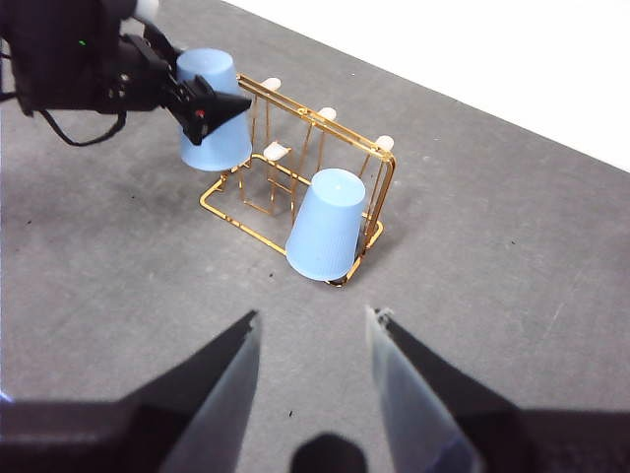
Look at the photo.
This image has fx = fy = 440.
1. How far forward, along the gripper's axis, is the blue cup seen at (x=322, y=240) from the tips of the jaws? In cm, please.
about 30.5cm
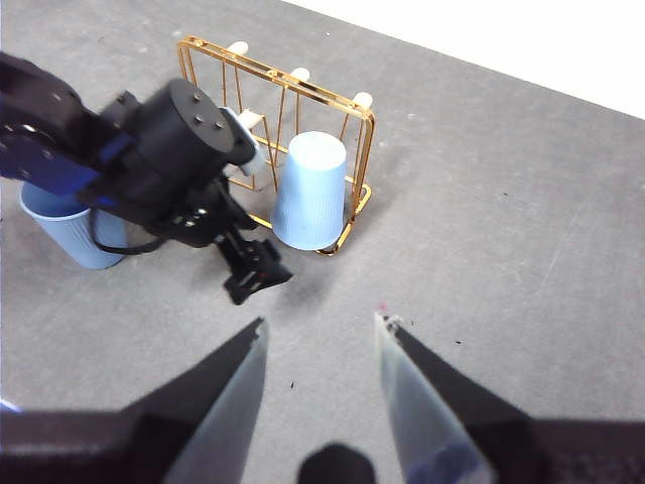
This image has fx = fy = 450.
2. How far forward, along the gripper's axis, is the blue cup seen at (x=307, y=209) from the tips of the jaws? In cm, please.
about 31.9cm
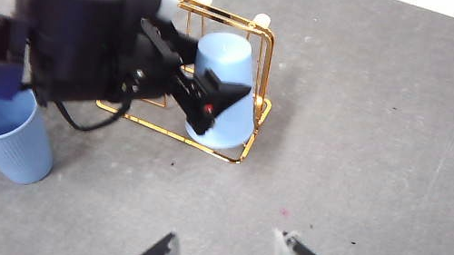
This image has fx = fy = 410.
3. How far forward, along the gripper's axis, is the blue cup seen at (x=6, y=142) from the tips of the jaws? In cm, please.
about 28.6cm
